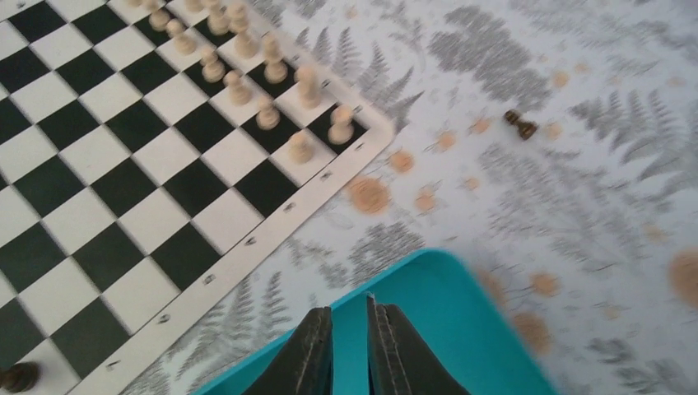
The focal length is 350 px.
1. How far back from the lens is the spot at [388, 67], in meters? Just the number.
0.315
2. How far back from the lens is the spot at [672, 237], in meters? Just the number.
0.272
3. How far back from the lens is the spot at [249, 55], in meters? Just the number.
0.307
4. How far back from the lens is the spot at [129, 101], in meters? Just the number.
0.286
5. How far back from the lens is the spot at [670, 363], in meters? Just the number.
0.240
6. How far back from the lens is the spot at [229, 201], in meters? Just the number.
0.261
